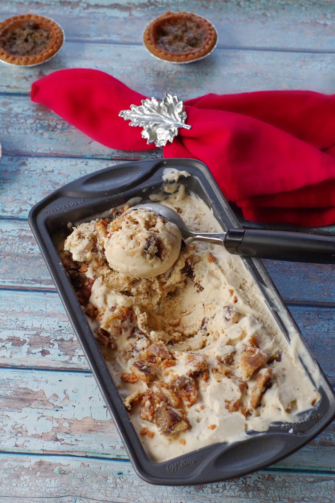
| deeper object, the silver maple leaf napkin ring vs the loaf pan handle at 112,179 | The silver maple leaf napkin ring |
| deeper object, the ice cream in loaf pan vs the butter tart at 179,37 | The butter tart |
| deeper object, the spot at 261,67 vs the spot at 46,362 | The spot at 261,67 |
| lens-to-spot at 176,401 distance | 477 mm |
